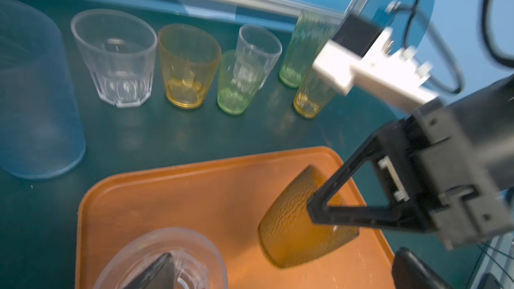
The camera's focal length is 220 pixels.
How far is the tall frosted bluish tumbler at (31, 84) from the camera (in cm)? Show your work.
Physical size ~ 14.8 cm
Opposite edges: (31, 7), (31, 178)
Size in pixels = 178 - 7 = 171 px
Depth = focal length * physical size / size in pixels = 220 * 14.8 / 171 = 19.0 cm
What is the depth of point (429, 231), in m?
0.122
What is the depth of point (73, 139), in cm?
21.9
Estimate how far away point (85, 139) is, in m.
0.261
